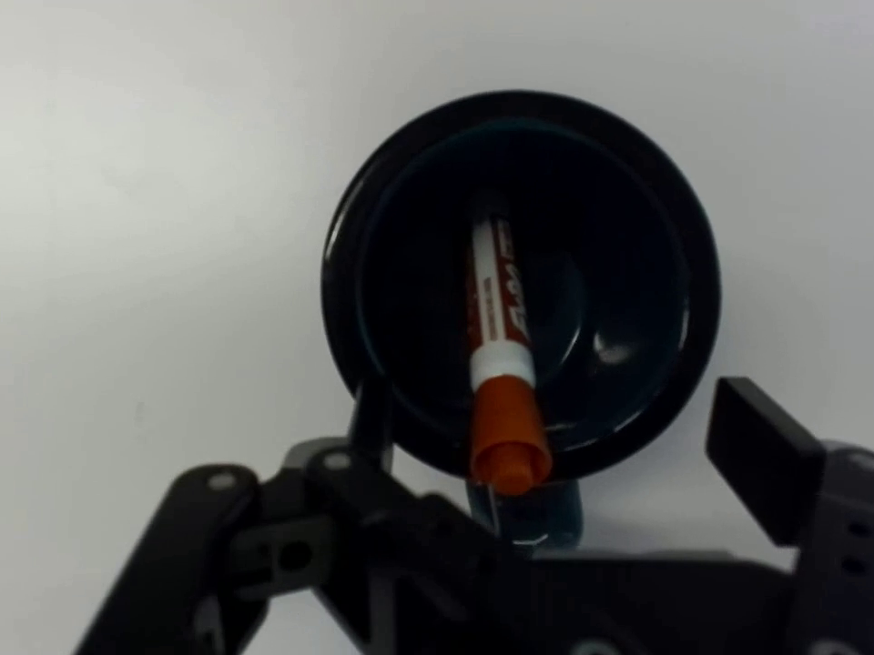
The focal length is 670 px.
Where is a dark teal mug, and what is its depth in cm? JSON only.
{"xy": [703, 272], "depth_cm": 17.2}
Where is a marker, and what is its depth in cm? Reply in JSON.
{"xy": [501, 300], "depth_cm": 18.6}
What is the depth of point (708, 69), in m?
0.266
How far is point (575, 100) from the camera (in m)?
0.171
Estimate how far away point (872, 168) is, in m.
0.271
